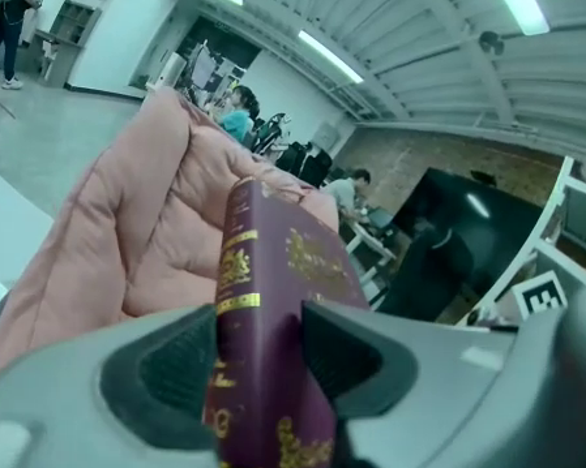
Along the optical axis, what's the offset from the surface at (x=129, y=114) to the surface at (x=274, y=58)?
1.09 m, approximately.

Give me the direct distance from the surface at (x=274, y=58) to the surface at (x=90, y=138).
Estimated: 3.88 m.

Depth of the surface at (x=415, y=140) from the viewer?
It's 2.73 m away.

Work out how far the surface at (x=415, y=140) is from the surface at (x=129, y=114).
Close to 4.62 m.

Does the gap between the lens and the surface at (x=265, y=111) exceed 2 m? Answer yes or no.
yes

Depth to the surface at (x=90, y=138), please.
Estimated at 1.13 m.

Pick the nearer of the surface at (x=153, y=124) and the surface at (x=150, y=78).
The surface at (x=153, y=124), it seems.

